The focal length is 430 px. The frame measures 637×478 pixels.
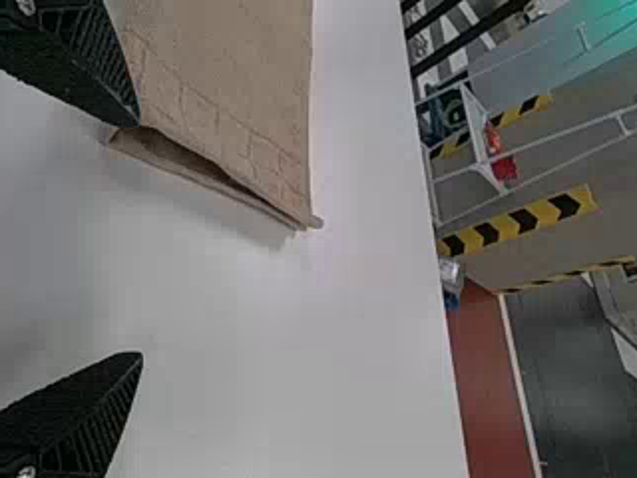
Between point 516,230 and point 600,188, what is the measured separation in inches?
15.77

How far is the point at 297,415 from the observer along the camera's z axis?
10.44 inches

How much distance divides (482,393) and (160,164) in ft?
7.811

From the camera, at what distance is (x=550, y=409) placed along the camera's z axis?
2937mm

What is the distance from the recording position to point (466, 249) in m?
2.334

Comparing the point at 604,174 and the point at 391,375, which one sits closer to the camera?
the point at 391,375

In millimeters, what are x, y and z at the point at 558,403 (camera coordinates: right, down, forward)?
(1715, 1174, 3085)

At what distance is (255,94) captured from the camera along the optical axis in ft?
1.103

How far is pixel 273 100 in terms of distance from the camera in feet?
1.153

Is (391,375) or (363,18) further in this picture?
(363,18)

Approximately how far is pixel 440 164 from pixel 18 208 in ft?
8.539

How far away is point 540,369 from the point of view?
3.066m

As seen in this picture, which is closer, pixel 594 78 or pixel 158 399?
pixel 158 399

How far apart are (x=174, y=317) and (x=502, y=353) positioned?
2.752m

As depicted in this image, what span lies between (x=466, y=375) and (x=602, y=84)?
158.4 centimetres

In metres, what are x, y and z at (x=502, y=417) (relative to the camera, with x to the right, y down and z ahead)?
(0.986, 0.954, 2.311)

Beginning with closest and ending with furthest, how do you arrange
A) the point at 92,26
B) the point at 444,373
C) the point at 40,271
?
1. the point at 92,26
2. the point at 40,271
3. the point at 444,373

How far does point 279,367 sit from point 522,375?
2940 mm

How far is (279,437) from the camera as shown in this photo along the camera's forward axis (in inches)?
9.84

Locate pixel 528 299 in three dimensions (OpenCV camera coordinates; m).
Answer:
(1.675, 0.484, 3.449)

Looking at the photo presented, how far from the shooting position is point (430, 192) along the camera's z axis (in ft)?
8.049

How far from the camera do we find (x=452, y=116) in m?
2.715

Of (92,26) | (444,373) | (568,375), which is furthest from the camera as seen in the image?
(568,375)
